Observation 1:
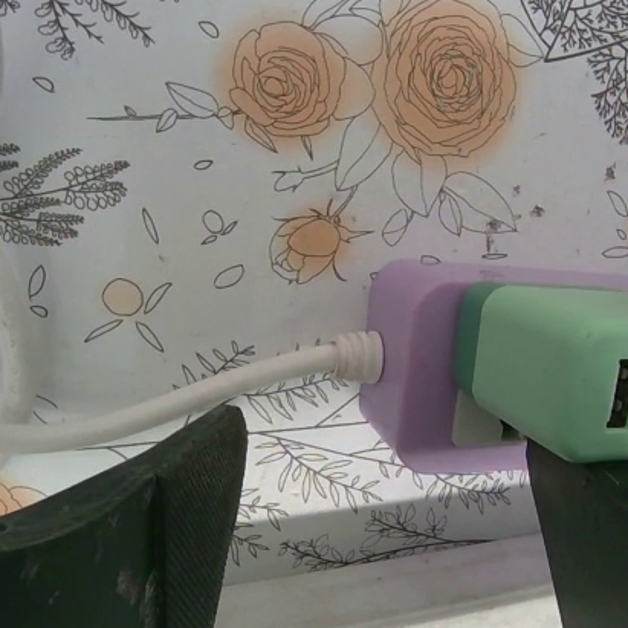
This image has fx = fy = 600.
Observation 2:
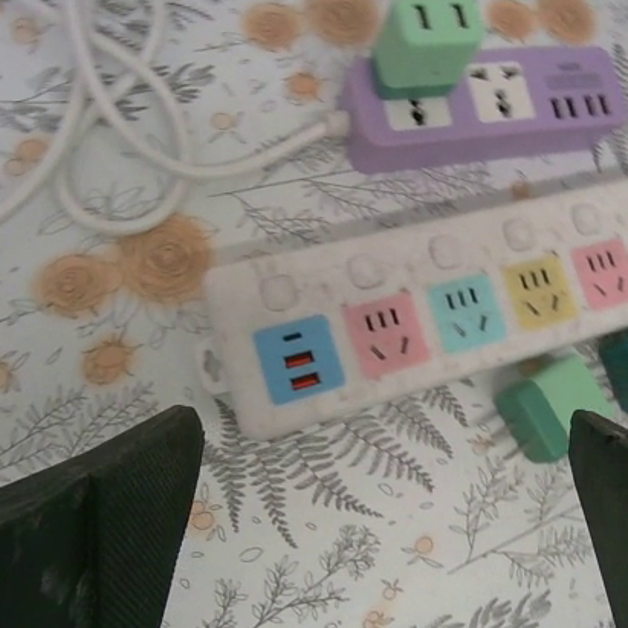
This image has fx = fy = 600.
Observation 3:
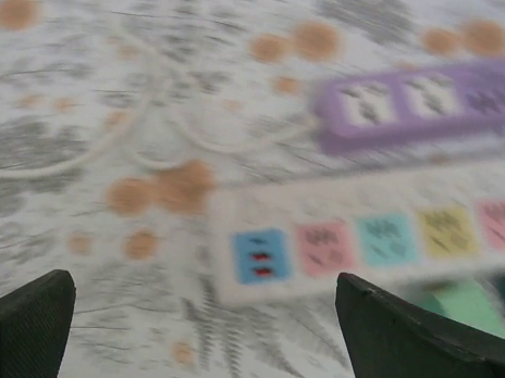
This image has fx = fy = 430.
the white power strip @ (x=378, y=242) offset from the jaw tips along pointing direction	4 inches
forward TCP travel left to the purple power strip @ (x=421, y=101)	8 inches
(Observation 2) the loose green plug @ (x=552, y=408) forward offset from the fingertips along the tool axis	3 inches
